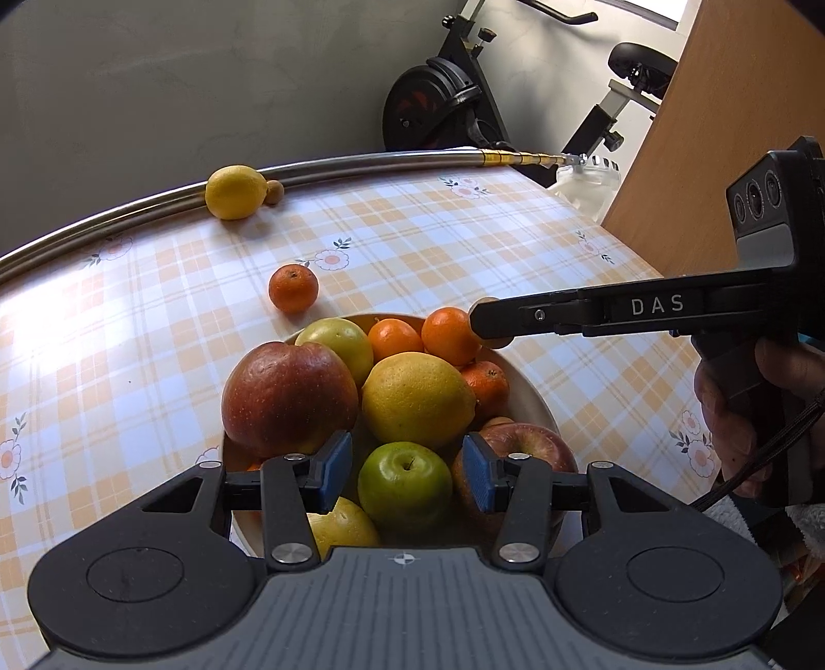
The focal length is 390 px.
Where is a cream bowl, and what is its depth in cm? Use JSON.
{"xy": [523, 397], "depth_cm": 24.6}
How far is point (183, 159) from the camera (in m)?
1.090
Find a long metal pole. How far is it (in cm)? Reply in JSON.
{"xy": [361, 162], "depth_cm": 44.6}
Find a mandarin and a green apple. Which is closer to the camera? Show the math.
Mandarin: at (450, 335), depth ≈ 23.5 cm
Green apple: at (405, 487), depth ≈ 15.1 cm
Comparison: 15.1 < 23.5
Closer to the camera: green apple
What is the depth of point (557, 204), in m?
0.520
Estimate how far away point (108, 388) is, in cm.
21.0
